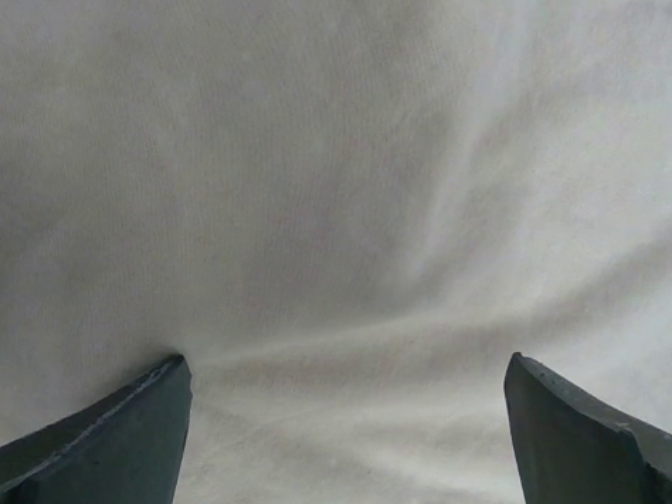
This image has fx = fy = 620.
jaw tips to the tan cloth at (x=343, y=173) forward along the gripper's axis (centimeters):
4.2
